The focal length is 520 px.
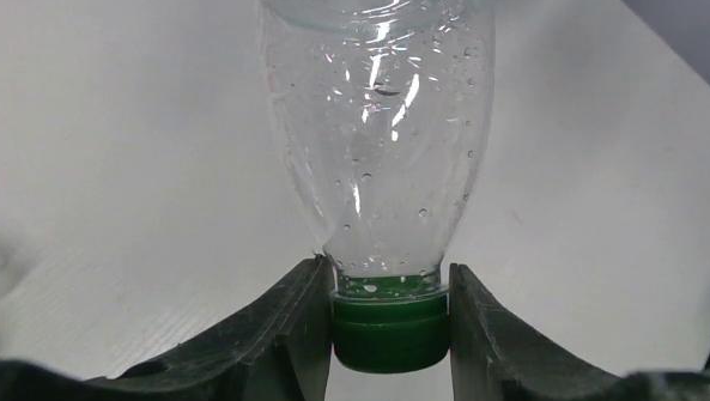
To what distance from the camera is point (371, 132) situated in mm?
127

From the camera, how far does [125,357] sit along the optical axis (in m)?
0.32

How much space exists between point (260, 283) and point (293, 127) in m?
0.24

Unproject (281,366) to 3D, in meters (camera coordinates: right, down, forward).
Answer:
(-0.012, 0.028, 0.088)

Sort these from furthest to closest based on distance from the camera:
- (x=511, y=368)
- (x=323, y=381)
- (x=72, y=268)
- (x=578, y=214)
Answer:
(x=578, y=214) → (x=72, y=268) → (x=323, y=381) → (x=511, y=368)

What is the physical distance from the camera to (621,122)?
48.3cm

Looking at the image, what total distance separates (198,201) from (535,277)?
0.26 m

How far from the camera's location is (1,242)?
328 mm

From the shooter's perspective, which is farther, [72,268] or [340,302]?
[72,268]

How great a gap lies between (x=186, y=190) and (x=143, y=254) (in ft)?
0.16

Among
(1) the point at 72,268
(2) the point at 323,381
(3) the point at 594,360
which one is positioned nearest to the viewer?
(2) the point at 323,381

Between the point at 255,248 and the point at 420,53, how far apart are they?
10.19 inches

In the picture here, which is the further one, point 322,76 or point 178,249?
point 178,249

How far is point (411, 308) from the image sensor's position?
0.13 meters

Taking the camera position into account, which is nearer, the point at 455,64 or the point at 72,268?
the point at 455,64

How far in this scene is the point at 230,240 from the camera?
1.181ft

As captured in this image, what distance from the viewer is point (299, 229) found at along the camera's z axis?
374 millimetres

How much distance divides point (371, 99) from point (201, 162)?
26.9 cm

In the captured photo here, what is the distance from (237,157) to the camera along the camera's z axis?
380mm

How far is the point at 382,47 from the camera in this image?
0.13 meters

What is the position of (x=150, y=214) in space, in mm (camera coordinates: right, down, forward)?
(-133, 10, 354)

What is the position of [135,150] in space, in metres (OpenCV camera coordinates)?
(-0.146, -0.034, 0.365)

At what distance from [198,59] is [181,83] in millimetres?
24
